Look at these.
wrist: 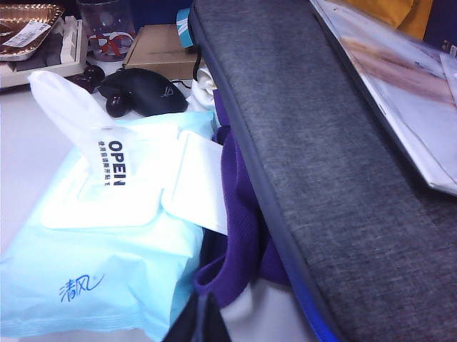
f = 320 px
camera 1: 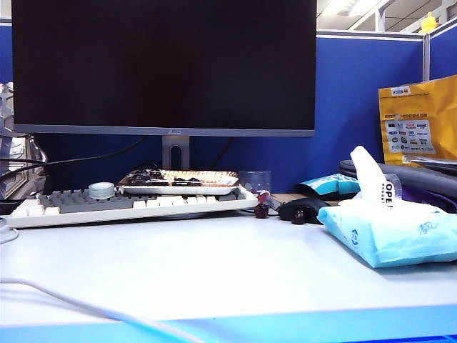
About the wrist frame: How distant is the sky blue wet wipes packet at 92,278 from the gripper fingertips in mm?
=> 110
